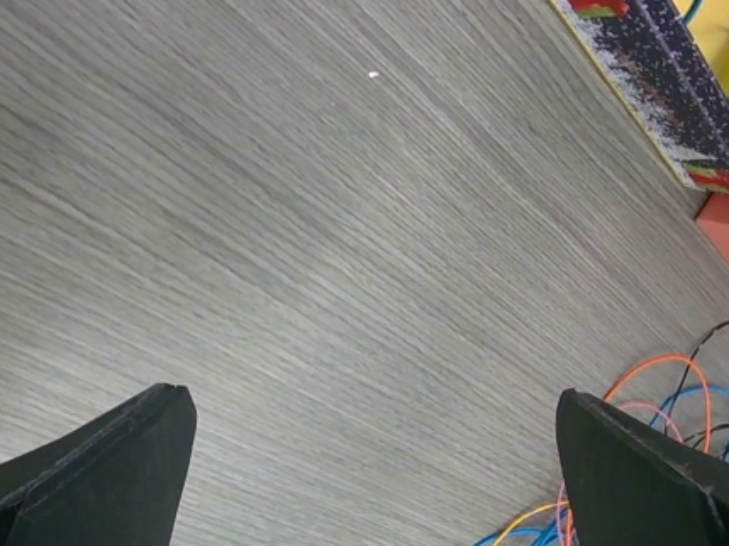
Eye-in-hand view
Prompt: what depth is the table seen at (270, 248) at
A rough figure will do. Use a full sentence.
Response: The depth of the table seen at (270, 248) is 10 in.

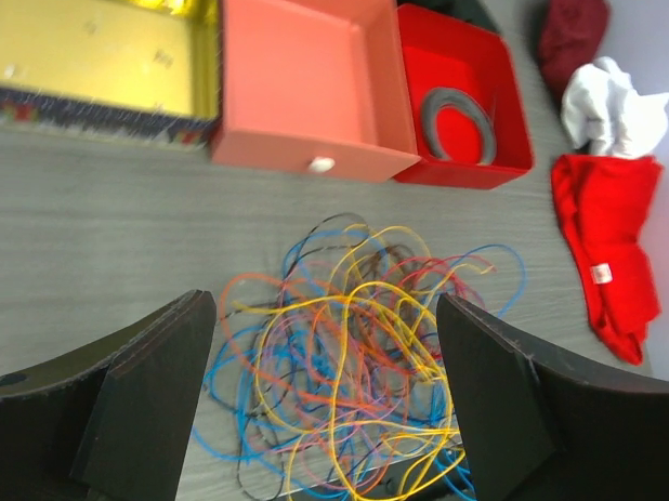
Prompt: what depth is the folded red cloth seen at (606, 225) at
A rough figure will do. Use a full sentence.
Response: The depth of the folded red cloth seen at (606, 225) is 25 in.

